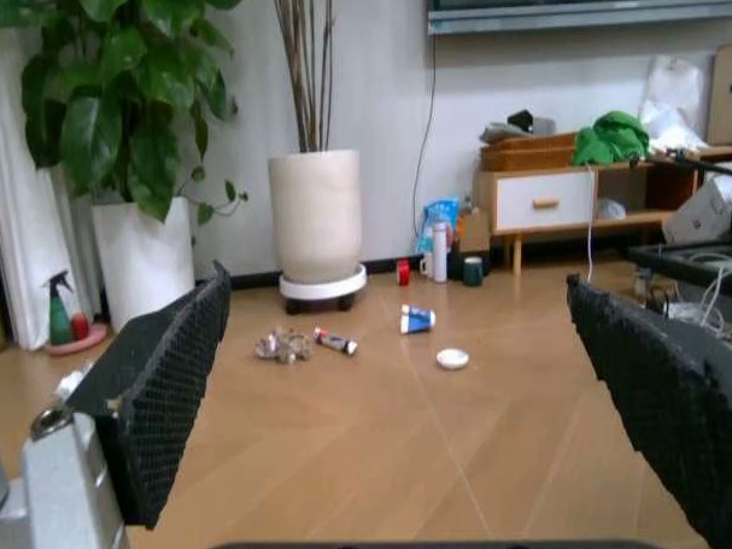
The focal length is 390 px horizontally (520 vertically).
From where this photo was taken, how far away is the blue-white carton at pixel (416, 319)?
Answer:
4.6 ft
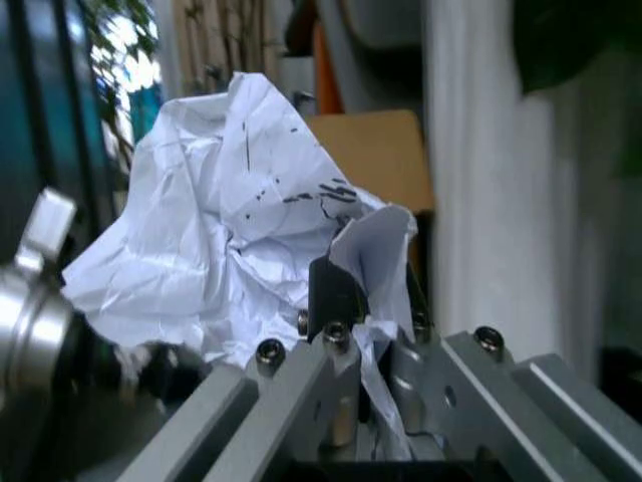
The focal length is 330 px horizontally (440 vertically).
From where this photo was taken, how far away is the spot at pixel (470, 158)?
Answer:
1.9 ft
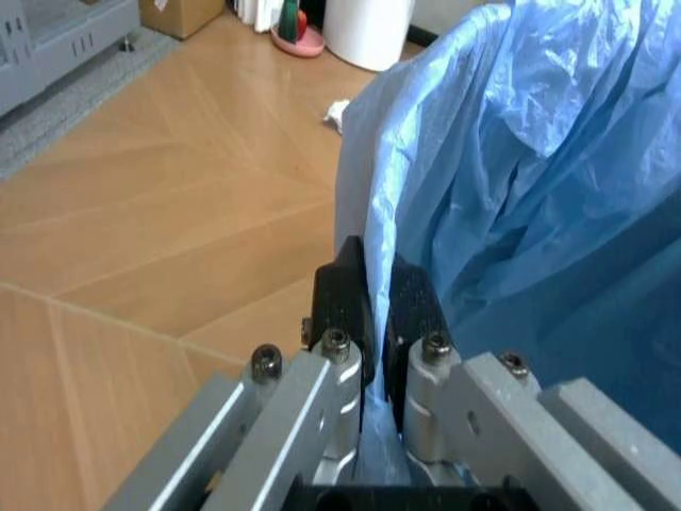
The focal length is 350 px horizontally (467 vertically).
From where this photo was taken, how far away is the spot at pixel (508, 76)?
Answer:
0.5 ft
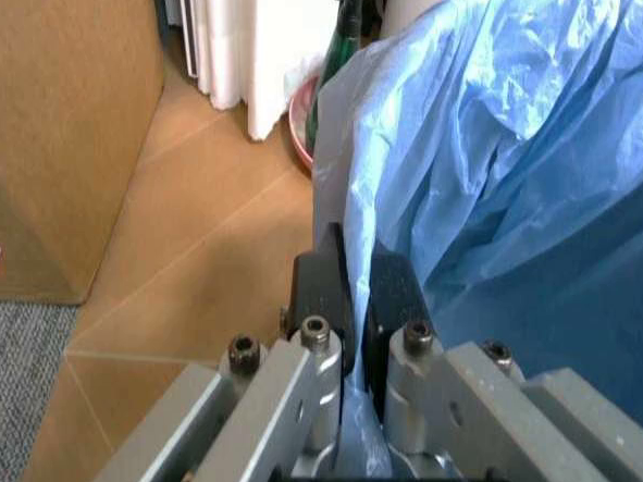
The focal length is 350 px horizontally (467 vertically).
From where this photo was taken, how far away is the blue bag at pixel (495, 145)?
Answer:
0.5 ft
